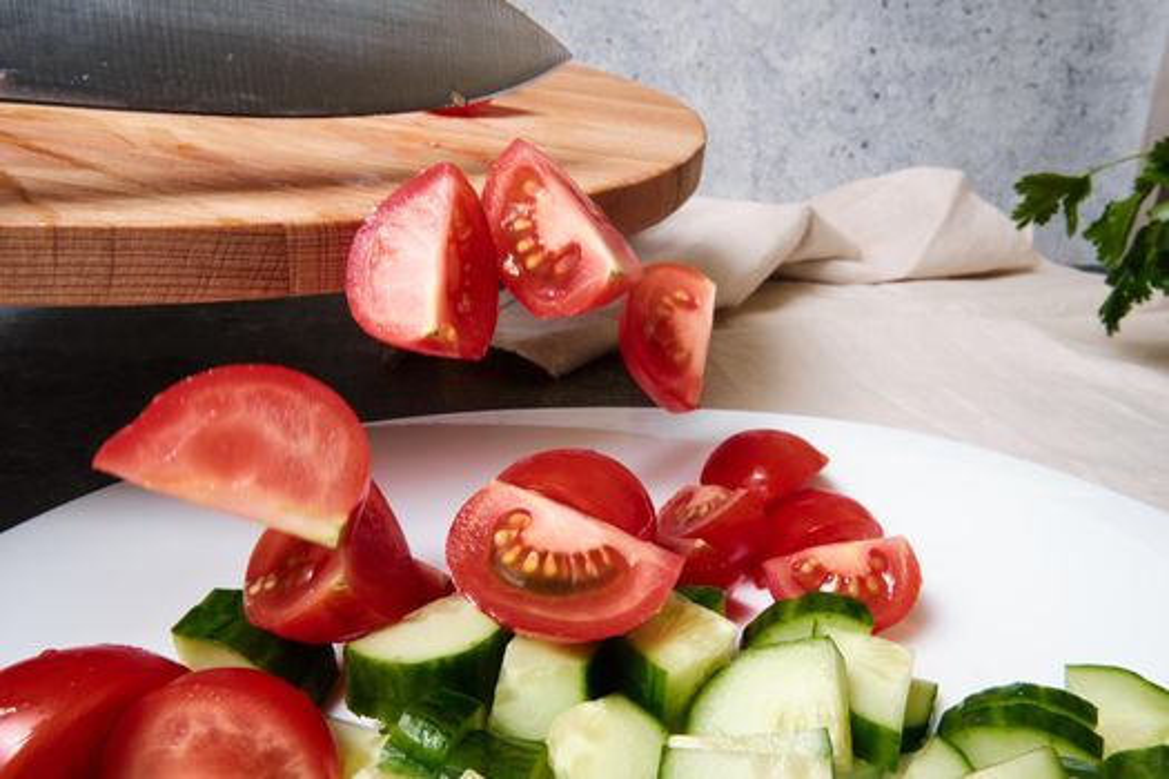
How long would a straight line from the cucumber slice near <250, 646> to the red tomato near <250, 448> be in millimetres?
53 millimeters
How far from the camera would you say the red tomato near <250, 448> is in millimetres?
377 millimeters
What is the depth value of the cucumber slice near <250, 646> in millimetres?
408 millimeters
